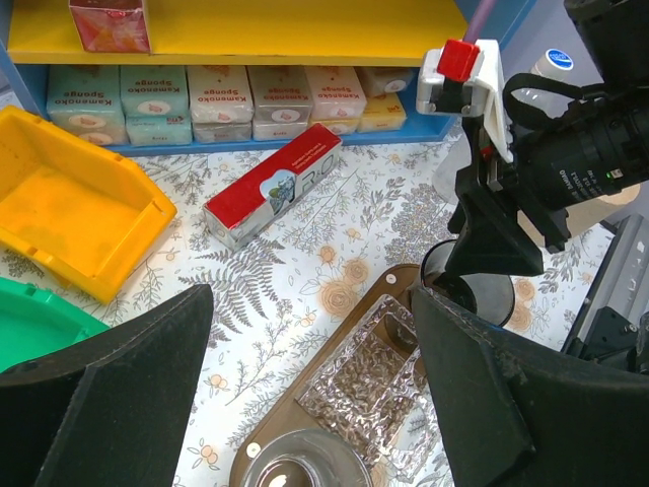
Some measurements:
Question: Is the surface at (383,300) nearer the camera than the surface at (390,162), or is it the reverse?
Answer: The surface at (383,300)

Question: The surface at (221,429) — depth, in millimeters? A rough figure will do.
Answer: ~358 millimeters

Question: State how much farther from the camera the surface at (419,145) is than the surface at (216,256). Answer in millimeters. A rough figure will do.
Answer: ~142 millimeters

Question: The surface at (383,300) to the surface at (221,429), how far, in millimeters? A rough figure will do.
Answer: ~188 millimeters

